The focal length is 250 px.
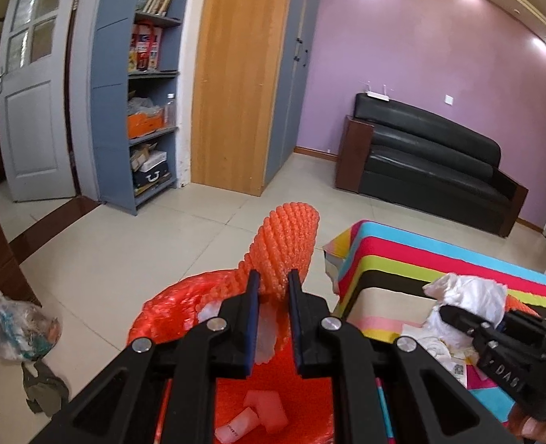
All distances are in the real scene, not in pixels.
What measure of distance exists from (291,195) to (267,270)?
151.2cm

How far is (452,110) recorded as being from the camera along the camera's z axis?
5.917 ft

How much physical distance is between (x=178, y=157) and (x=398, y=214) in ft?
5.044

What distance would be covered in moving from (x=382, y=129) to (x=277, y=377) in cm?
209.0

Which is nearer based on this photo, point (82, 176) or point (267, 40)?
point (267, 40)

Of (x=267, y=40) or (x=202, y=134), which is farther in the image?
(x=202, y=134)

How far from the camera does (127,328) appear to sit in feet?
2.099

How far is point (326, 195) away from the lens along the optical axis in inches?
66.62

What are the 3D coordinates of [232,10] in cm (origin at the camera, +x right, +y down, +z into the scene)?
(-23.2, -118.5, 98.5)

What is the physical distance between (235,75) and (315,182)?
3.279 feet

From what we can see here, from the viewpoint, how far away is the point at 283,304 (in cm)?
11.2

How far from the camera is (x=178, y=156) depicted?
1406mm

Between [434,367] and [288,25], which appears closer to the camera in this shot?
[434,367]

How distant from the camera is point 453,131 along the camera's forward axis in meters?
1.765

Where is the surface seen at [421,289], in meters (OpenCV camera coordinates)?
(0.258, 0.119, 0.361)

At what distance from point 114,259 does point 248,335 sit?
1056 millimetres

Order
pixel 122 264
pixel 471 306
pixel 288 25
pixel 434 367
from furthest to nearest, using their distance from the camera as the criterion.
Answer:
pixel 288 25 > pixel 122 264 > pixel 471 306 > pixel 434 367

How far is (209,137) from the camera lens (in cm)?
141.8

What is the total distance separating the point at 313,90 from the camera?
216.2 centimetres

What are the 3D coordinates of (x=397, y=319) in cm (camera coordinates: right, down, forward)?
(18.1, 14.2, 30.4)

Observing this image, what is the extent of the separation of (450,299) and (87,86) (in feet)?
4.973

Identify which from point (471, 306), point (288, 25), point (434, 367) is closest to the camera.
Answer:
point (434, 367)

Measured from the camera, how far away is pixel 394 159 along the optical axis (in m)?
1.588
